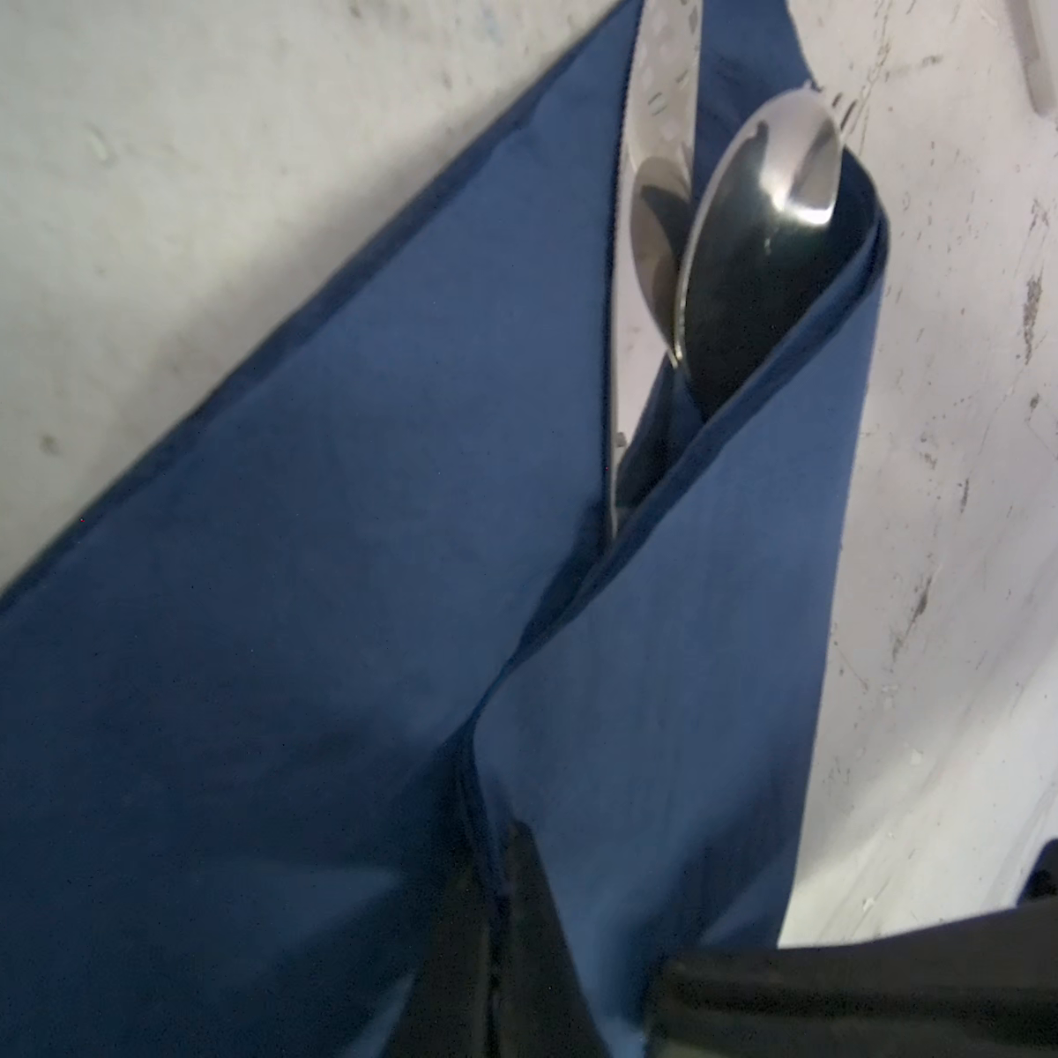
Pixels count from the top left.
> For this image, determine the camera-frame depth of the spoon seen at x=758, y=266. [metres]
0.107 m.
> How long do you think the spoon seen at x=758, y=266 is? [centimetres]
5.4 cm.
